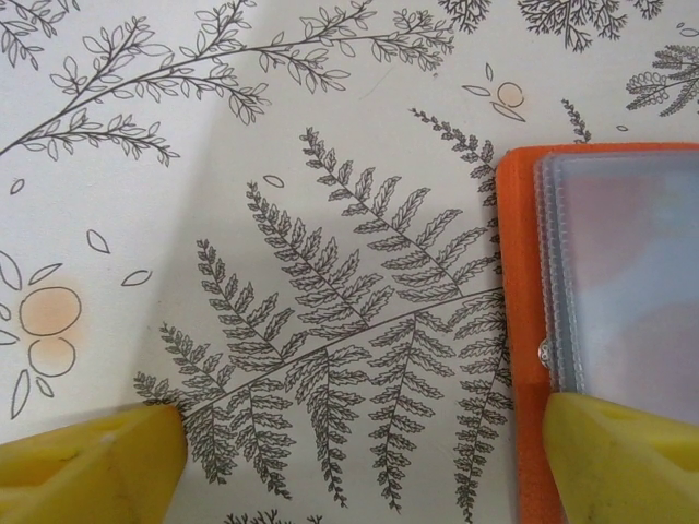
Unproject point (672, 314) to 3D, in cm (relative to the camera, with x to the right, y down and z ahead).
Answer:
(7.4, 1.2, 9.8)

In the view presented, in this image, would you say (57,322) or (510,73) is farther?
(510,73)

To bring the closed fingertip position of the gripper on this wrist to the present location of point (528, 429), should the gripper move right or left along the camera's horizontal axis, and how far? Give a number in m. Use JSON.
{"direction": "right", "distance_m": 0.039}

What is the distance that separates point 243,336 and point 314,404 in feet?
0.075

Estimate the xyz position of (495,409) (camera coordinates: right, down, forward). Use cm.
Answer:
(3.5, 3.6, 10.4)

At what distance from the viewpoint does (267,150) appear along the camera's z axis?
0.105 metres

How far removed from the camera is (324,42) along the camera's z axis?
0.111 meters

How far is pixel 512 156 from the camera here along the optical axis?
0.104 meters

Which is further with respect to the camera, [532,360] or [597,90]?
[597,90]

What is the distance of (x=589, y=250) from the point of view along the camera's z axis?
0.320ft

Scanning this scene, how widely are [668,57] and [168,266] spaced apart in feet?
0.493

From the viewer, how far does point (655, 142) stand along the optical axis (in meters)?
0.119

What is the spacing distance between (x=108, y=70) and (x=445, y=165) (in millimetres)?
87

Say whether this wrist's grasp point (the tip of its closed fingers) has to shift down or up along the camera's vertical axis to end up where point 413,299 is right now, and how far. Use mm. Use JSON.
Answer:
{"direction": "up", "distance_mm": 25}

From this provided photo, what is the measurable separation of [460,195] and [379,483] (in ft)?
0.238

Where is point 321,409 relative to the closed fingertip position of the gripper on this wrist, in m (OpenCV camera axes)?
(-0.009, 0.000, 0.005)

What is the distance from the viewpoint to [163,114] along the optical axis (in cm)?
10.3

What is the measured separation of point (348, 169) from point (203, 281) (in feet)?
0.146

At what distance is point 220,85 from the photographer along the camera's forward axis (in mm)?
106

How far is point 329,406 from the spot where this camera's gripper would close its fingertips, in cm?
0.9

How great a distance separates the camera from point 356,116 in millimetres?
109

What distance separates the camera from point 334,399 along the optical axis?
99 millimetres

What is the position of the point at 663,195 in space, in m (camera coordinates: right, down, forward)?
(0.073, -0.016, 0.099)
